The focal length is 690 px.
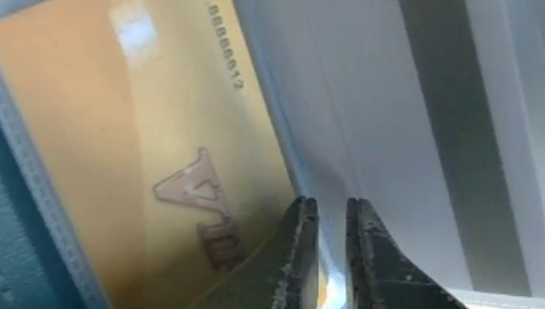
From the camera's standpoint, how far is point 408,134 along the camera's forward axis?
13.2 cm

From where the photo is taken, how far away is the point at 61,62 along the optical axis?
108mm

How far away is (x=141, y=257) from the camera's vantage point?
0.118 meters

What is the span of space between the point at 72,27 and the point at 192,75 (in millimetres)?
26

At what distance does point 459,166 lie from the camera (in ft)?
0.426

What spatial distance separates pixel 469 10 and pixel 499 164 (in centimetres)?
3.0

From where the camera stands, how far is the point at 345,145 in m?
0.143

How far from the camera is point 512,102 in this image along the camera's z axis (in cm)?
11.9

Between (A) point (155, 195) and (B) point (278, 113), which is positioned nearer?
(A) point (155, 195)

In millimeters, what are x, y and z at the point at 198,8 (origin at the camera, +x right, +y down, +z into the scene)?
(-14, -28, 130)

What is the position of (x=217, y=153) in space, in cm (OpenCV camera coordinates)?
(-1.0, 0.0, 13.3)

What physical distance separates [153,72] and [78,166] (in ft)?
0.073

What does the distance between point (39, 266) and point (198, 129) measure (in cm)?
3.8

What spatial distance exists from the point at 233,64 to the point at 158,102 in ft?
0.069

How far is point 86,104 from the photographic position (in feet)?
0.367

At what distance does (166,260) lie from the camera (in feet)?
0.401

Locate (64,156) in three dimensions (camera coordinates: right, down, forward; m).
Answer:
(-0.032, 0.000, 0.109)

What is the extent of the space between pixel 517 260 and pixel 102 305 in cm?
7.8

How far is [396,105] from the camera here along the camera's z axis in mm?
131
